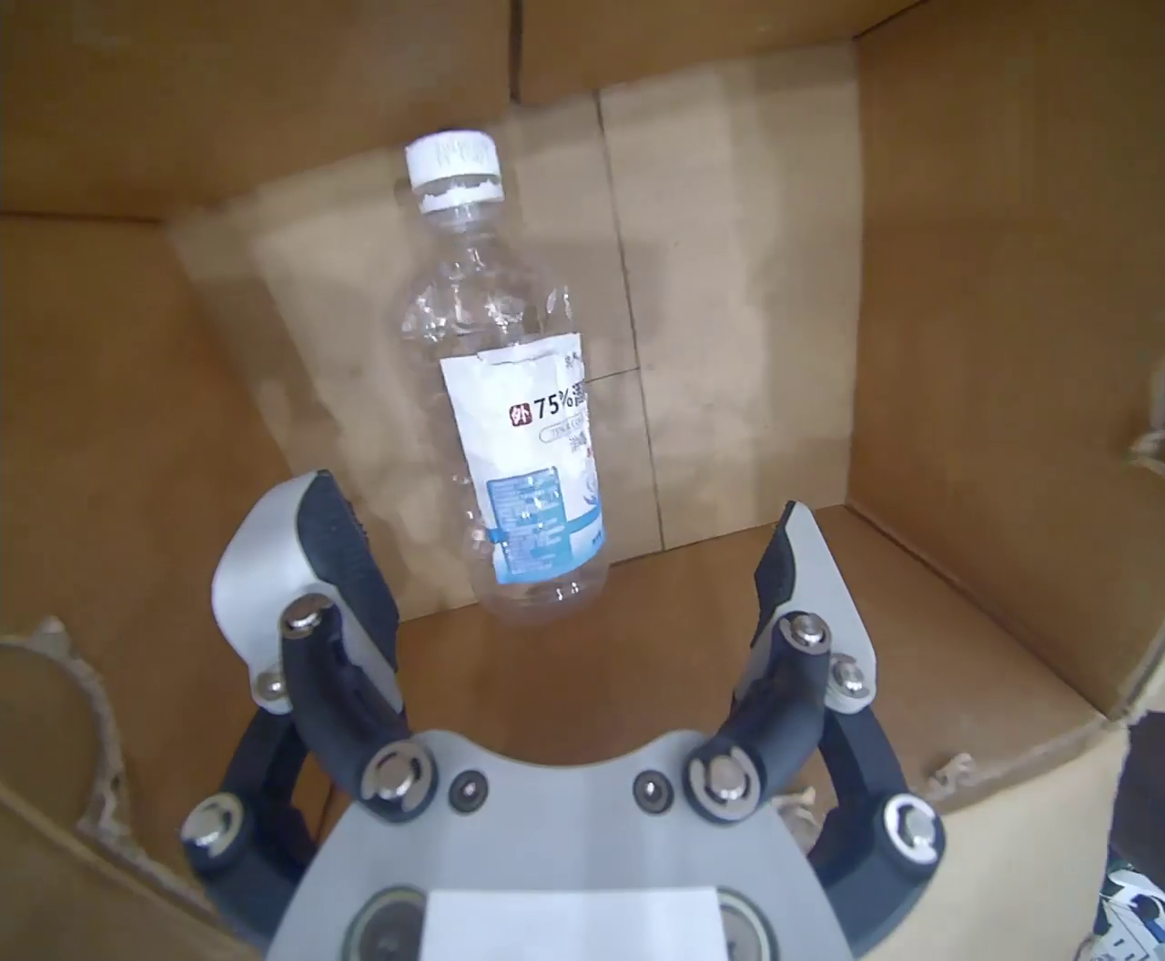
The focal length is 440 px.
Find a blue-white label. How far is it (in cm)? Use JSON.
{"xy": [520, 401], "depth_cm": 14.8}
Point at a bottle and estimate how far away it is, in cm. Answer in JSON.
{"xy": [495, 345], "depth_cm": 14.2}
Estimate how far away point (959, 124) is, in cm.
13.1
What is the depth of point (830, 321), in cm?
20.9
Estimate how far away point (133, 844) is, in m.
0.10
